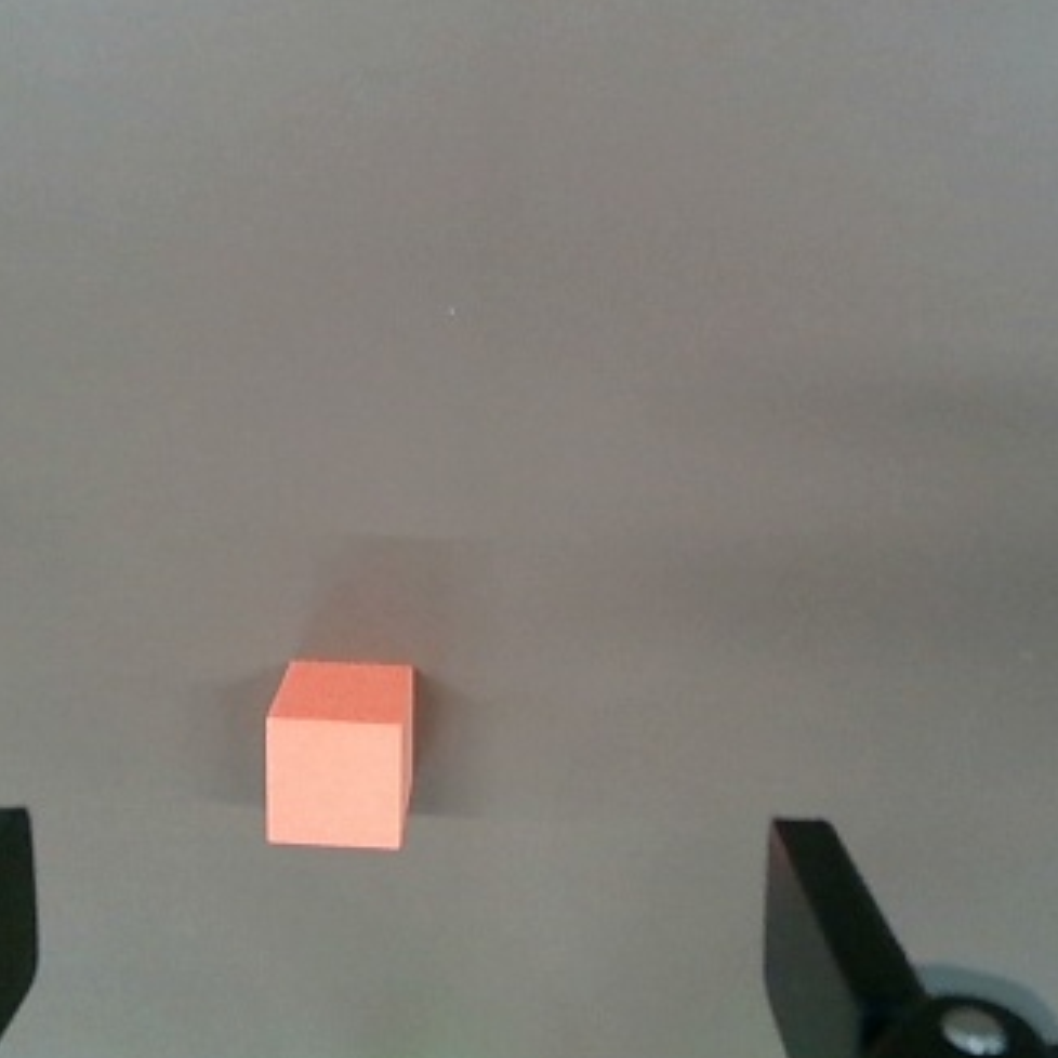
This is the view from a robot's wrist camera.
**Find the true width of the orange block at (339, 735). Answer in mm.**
Roughly 64 mm.

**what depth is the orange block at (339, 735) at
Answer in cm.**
Around 55.9 cm.

